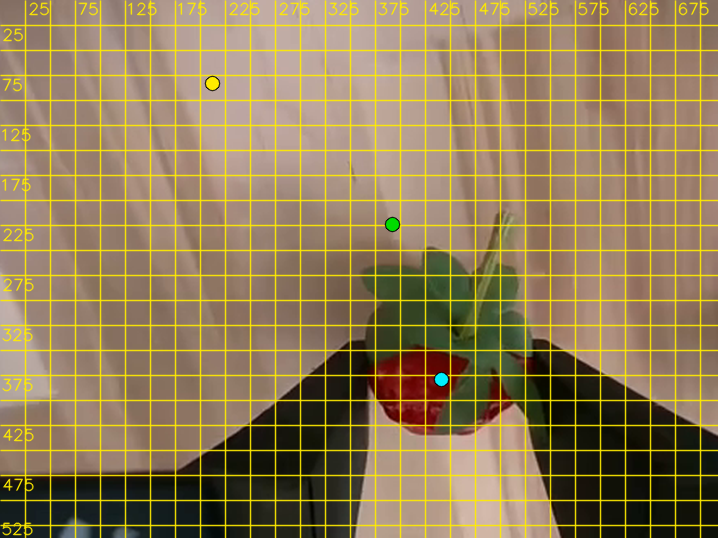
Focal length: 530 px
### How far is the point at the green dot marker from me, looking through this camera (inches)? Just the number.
4.5

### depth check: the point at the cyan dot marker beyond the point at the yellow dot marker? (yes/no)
no

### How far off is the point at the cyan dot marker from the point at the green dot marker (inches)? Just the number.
1.5

